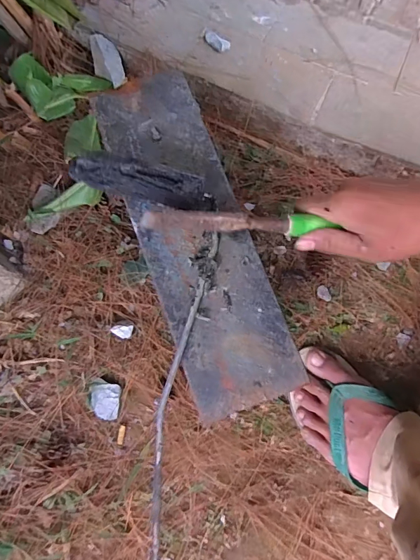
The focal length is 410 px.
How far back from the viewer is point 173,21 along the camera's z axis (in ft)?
1.980

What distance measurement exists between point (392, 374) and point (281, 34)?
509mm

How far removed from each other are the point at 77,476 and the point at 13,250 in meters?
0.313

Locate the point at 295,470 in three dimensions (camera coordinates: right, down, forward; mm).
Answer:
(108, 241, 517)

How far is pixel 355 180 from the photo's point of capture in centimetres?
36.8

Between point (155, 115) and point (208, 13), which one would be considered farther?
point (208, 13)

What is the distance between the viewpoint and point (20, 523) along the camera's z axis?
483 mm

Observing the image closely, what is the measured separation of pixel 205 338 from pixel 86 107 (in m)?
0.437

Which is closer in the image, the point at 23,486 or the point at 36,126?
the point at 23,486

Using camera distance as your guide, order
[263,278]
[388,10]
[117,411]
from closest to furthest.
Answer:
[263,278], [117,411], [388,10]

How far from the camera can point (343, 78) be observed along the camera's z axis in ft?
1.896

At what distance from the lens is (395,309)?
56.9 cm

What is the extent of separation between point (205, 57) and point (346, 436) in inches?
21.44

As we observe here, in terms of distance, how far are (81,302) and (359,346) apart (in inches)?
15.06

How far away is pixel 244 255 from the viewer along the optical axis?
0.377m

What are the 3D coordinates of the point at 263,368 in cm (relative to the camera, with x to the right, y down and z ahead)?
(4.6, 7.7, 35.5)

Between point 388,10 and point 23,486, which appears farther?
point 388,10

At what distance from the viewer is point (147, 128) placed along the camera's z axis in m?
0.406

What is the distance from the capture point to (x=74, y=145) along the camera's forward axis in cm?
55.5

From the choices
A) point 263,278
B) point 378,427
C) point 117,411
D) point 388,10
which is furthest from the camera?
point 388,10

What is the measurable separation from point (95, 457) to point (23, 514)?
0.325 ft

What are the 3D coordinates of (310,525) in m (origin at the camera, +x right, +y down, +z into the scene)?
(0.123, 0.300, 0.498)

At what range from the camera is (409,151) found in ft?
1.787
